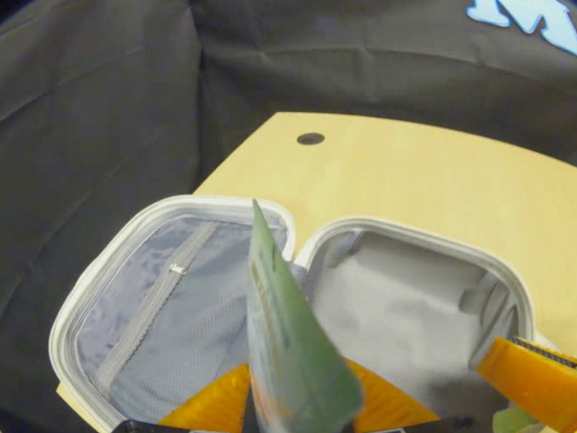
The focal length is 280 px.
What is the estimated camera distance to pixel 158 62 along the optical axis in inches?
31.78

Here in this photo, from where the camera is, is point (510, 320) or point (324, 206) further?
point (324, 206)

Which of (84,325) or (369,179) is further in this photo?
(369,179)

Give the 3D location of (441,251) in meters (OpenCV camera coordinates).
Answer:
(0.156, 0.037, 0.245)

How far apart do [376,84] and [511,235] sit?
668mm

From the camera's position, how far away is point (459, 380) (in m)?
0.180

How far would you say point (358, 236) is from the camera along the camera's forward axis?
0.299 meters

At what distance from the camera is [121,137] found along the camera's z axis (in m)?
0.784

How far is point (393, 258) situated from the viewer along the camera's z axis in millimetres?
287

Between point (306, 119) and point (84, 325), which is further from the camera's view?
point (306, 119)

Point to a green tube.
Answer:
[290,350]

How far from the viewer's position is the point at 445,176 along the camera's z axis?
45.1 centimetres

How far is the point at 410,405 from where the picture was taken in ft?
0.236

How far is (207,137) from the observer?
47.49 inches

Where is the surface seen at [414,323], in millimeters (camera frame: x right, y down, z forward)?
(134, 126, 246)

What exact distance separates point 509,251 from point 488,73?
0.638 m

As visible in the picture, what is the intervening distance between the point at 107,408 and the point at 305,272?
0.852ft

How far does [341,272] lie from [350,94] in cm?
75.5
